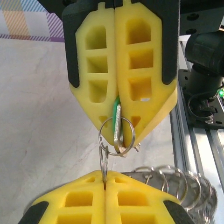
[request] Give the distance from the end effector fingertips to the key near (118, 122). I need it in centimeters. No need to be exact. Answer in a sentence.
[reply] The gap from the gripper tips to the key near (118, 122) is around 3cm.
